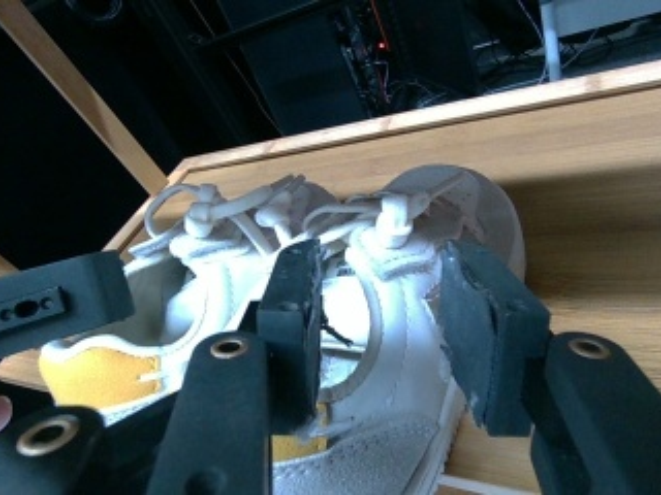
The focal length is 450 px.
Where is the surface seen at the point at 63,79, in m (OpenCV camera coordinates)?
(-0.193, -0.122, 0.328)

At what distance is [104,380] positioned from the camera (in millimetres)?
117

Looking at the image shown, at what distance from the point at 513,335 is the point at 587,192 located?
0.498ft

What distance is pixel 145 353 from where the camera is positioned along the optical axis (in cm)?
12.1

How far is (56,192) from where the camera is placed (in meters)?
1.017

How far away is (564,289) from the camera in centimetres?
16.3

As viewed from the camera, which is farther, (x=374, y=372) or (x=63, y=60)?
(x=63, y=60)

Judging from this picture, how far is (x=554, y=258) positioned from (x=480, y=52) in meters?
2.063

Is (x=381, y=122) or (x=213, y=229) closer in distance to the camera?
(x=213, y=229)

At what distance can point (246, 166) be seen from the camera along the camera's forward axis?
0.356 meters

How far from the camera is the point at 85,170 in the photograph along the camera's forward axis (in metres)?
1.059

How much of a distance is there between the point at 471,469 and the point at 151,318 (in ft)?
0.364

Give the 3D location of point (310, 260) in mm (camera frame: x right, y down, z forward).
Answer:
(-4, 3, 96)

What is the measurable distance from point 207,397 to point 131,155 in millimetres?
354

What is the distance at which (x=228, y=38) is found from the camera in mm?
1346

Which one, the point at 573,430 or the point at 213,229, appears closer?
the point at 573,430

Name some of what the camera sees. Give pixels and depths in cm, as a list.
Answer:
- wooden shelf (651, 207): 17.3 cm

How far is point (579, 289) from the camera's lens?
161 millimetres
